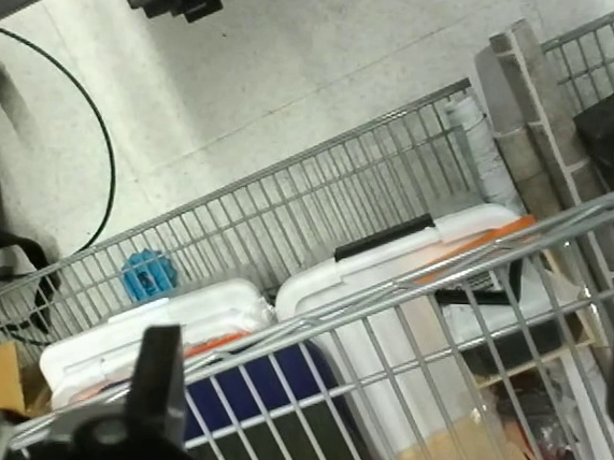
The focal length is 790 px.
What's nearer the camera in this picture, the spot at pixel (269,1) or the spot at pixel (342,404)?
the spot at pixel (342,404)
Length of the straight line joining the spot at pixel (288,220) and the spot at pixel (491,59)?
13.6 in
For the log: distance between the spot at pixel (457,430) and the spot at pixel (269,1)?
24.5 in
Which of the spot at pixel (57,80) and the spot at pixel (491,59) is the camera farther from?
the spot at pixel (57,80)
